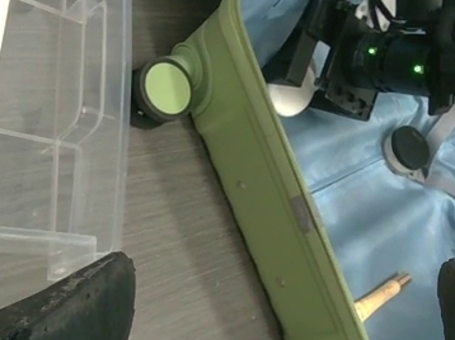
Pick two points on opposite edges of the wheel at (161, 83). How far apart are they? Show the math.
Physical size ≈ 5.7 cm
Edges: (161, 58), (161, 123)
Size in pixels = 123 - 58 = 65 px
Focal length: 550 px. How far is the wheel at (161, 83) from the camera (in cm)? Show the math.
Distance from the camera = focal length · physical size / size in pixels = 550 · 5.7 / 65 = 48.2 cm
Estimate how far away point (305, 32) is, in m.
0.543
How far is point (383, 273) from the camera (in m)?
0.667
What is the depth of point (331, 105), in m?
0.619
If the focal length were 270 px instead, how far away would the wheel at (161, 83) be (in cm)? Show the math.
Distance from the camera = focal length · physical size / size in pixels = 270 · 5.7 / 65 = 23.7 cm
